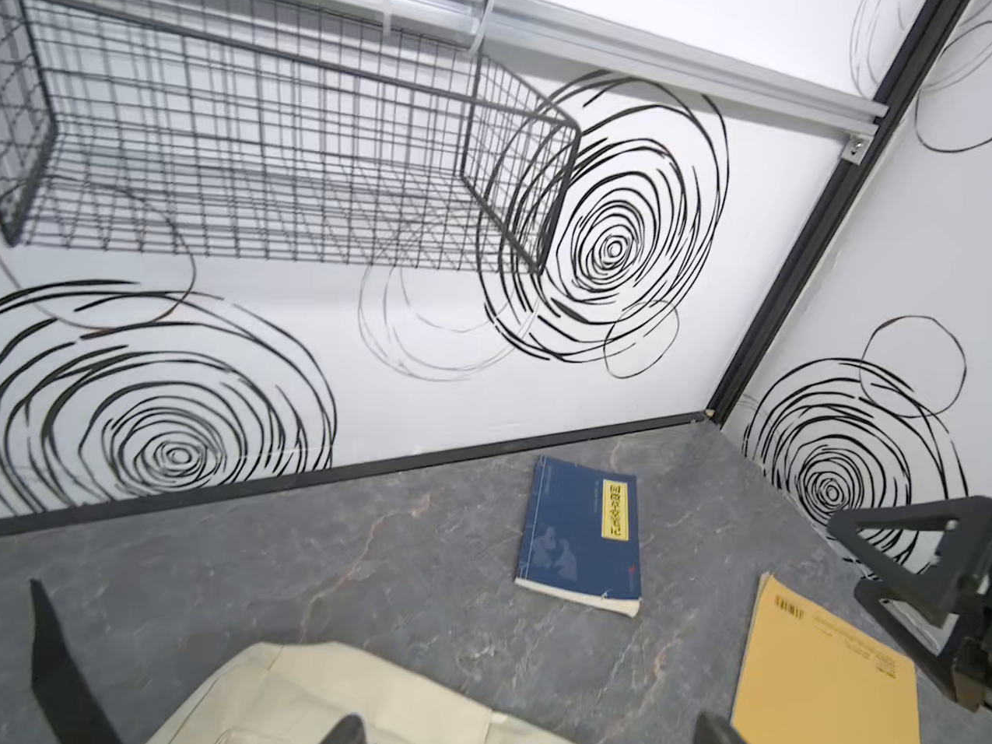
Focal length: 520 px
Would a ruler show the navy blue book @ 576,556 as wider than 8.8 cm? yes
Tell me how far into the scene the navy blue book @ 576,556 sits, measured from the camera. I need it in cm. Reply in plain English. Roughly 56.3 cm.
